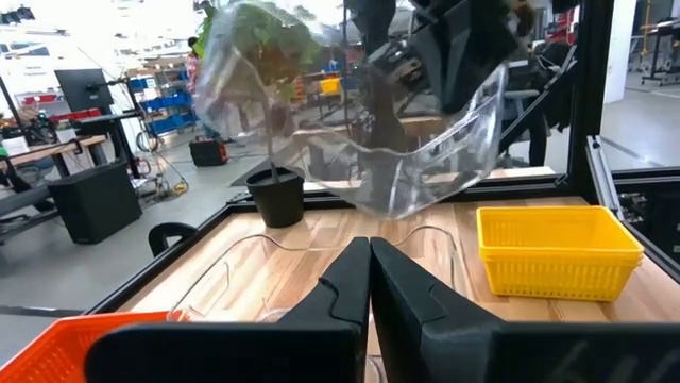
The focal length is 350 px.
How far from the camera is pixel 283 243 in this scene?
660 millimetres

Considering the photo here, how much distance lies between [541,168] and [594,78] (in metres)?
0.234

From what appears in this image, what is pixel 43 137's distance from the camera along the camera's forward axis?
350.9 cm

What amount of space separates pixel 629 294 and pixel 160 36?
231.91 inches

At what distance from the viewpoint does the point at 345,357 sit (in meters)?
0.035

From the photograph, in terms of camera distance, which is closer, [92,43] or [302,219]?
[302,219]

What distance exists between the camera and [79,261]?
2.961 meters

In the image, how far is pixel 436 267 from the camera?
1.680ft

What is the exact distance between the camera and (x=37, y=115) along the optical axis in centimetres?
347.1

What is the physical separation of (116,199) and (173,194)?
0.916 m

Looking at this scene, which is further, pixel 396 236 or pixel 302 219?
pixel 302 219

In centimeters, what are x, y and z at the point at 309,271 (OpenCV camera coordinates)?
(-5.2, 12.3, 55.0)

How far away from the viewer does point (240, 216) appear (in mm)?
825

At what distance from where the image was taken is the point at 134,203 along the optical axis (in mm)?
3692

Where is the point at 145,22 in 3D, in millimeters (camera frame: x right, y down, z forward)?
(-2724, -2367, 4696)

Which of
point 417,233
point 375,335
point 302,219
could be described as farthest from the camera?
point 302,219

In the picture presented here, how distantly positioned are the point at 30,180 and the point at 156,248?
4.024m

